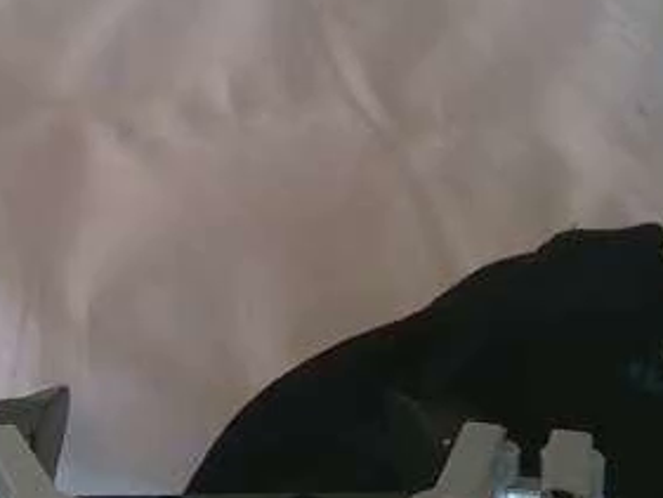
Is pixel x=581, y=64 at a shallower depth than pixel x=161, y=447? Answer: No
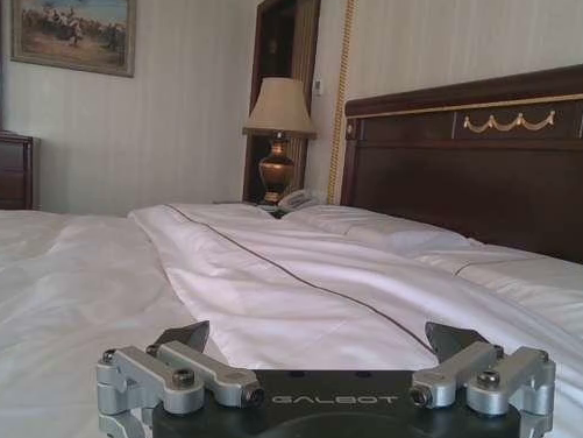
Is pixel x=227, y=237 at a shallower depth than pixel x=208, y=212? Answer: Yes
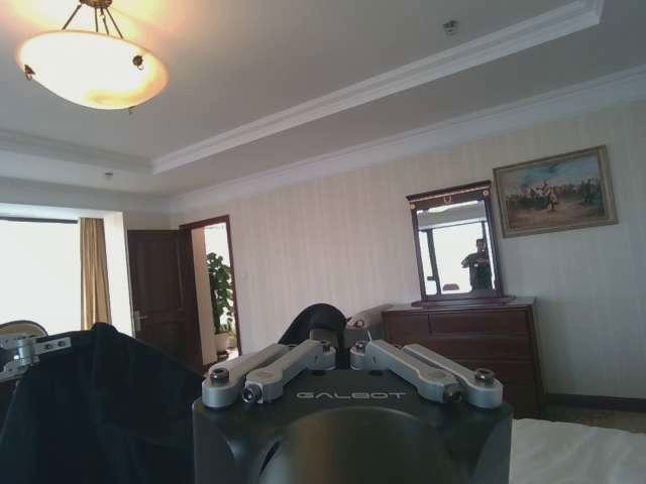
Is pixel x=457, y=234 at a shallower depth than pixel x=534, y=75? Answer: No
